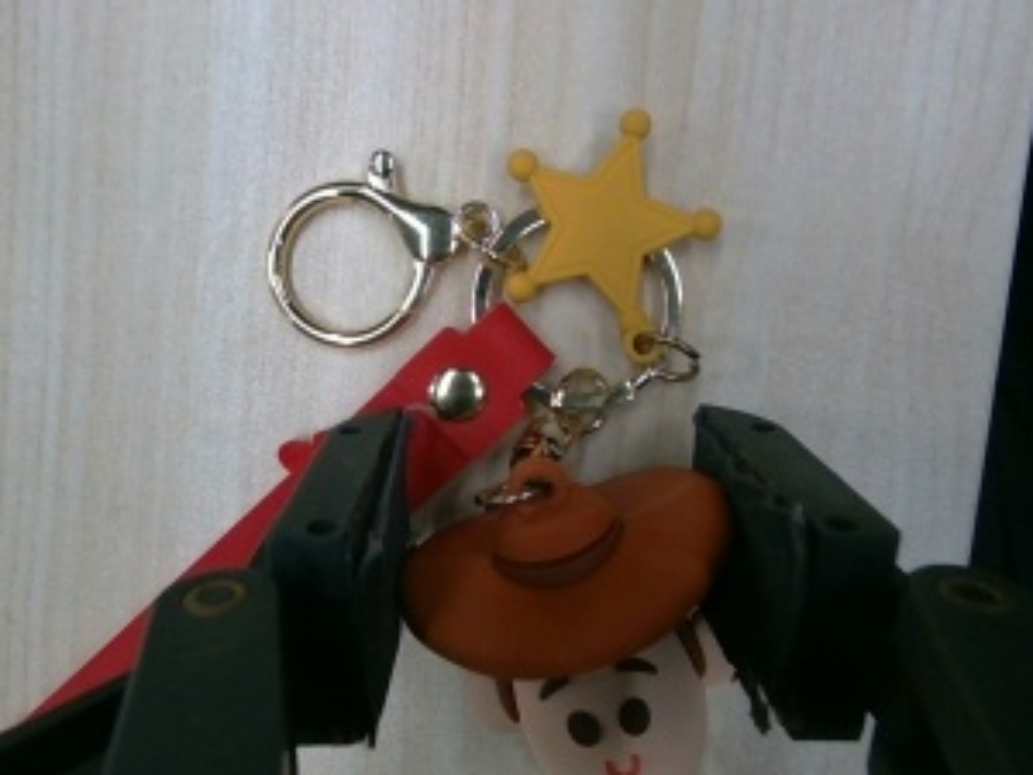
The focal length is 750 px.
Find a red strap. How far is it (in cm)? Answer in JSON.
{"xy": [501, 353], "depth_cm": 10.5}
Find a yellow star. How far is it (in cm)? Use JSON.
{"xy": [611, 225], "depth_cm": 10.3}
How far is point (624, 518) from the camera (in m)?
0.08
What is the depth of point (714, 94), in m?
0.10
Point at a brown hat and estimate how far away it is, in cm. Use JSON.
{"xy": [549, 583], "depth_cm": 7.5}
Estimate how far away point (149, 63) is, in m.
0.11
